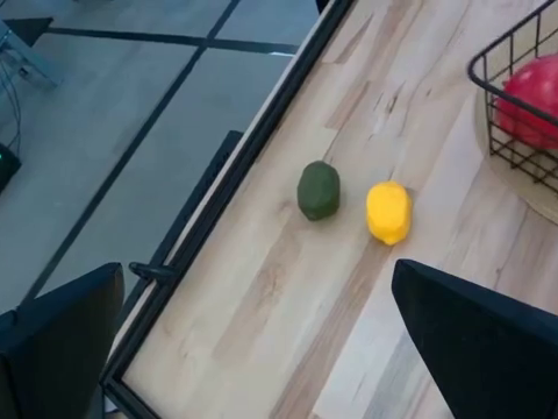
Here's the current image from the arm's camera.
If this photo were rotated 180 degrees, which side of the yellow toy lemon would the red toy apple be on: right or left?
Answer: Left
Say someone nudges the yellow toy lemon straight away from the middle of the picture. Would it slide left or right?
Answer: Right
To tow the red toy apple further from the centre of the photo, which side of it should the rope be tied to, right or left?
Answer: Right
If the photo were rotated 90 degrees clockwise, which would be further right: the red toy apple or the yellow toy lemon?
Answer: The red toy apple
